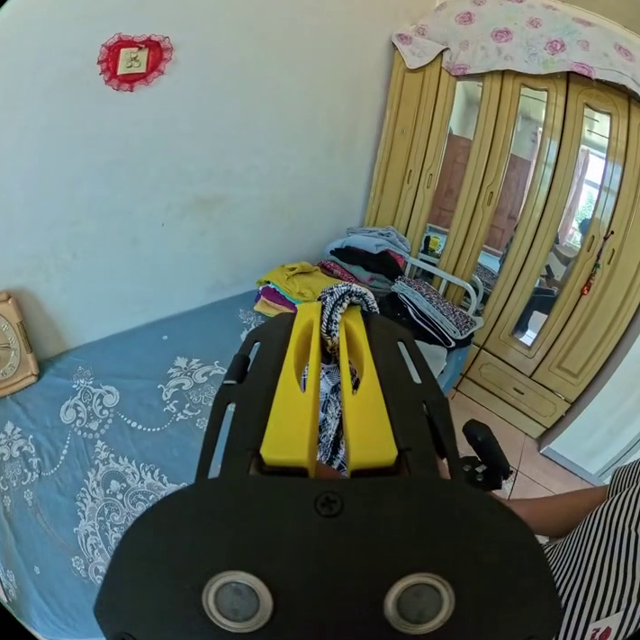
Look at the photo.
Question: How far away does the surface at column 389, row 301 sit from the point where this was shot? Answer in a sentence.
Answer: Seen from the camera, the surface at column 389, row 301 lies at a depth of 118.7 centimeters.

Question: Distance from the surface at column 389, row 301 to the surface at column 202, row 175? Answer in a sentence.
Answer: The distance from the surface at column 202, row 175 to the surface at column 389, row 301 is 98.8 centimeters.

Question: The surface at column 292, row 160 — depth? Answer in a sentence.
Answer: The depth of the surface at column 292, row 160 is 105.9 centimeters.

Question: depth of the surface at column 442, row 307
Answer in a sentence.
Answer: The depth of the surface at column 442, row 307 is 102.8 centimeters.

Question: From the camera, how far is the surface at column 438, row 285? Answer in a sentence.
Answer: The camera sees the surface at column 438, row 285 at a depth of 142.2 centimeters.

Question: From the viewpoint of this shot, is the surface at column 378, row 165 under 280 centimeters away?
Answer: Yes

